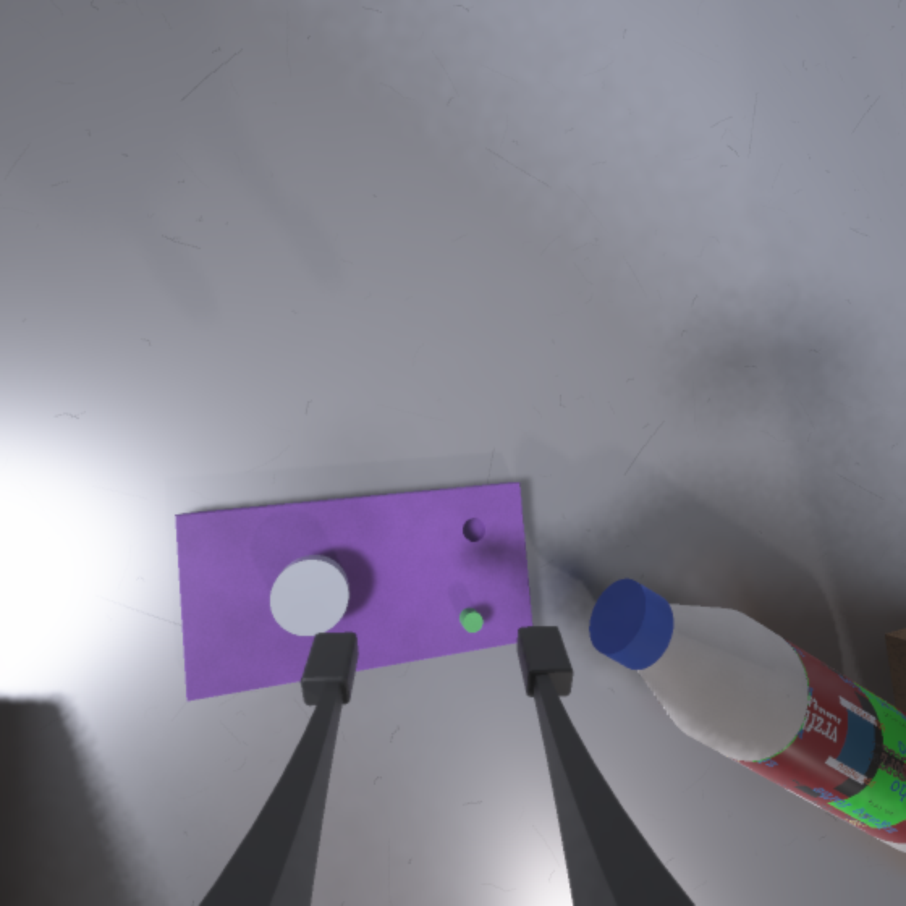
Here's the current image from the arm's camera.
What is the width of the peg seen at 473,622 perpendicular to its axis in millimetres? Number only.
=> 8
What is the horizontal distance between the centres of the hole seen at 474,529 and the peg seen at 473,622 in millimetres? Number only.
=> 34
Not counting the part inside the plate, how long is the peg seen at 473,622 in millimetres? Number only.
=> 7
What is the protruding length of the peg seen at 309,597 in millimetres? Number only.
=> 10
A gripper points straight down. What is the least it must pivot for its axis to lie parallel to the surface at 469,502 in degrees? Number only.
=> 90
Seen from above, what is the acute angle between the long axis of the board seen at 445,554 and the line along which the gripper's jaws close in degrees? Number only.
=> 4
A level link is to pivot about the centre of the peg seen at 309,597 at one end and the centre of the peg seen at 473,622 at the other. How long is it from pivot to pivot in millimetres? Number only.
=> 61
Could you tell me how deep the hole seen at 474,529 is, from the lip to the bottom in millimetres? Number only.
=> 5
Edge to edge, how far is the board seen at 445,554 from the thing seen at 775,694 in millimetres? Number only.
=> 22
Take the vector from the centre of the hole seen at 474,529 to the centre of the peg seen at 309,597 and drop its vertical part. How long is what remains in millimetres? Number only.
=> 65
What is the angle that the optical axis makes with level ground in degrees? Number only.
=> 77
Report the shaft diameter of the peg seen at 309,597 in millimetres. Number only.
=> 26
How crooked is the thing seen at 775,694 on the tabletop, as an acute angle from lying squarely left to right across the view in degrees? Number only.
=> 30
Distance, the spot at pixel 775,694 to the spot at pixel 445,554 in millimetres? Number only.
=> 124
